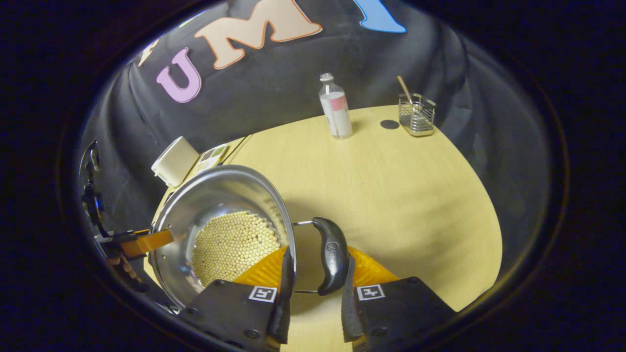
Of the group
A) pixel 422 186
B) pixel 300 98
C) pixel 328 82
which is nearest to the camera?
pixel 422 186

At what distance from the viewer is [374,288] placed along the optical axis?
63 mm

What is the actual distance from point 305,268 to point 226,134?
65.7cm

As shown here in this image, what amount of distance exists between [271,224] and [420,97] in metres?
0.48

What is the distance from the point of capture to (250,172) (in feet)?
0.61

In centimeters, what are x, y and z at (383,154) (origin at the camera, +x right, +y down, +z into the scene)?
(15.8, -6.7, 32.8)

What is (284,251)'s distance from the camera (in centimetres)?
12.7

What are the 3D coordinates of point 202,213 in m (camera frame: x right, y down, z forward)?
(-0.211, 0.072, 0.239)

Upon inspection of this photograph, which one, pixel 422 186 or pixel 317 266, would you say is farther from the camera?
pixel 422 186

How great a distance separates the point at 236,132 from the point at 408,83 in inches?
27.76

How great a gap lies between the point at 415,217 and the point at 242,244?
285 millimetres

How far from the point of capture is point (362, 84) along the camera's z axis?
408mm

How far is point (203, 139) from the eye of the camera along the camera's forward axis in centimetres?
60.0

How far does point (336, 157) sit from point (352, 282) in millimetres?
320

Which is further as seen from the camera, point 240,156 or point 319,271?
point 240,156

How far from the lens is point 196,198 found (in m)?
0.22

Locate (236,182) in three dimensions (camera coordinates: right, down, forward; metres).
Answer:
(-0.110, 0.004, 0.207)

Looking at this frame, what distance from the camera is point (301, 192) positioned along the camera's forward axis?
326 millimetres

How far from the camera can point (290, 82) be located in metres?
0.42

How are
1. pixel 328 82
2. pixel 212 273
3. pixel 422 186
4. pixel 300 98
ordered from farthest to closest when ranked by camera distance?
pixel 300 98 > pixel 328 82 > pixel 422 186 > pixel 212 273

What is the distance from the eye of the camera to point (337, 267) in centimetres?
10.1

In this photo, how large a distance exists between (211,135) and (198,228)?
54.6 cm

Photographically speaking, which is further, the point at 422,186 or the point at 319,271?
the point at 422,186
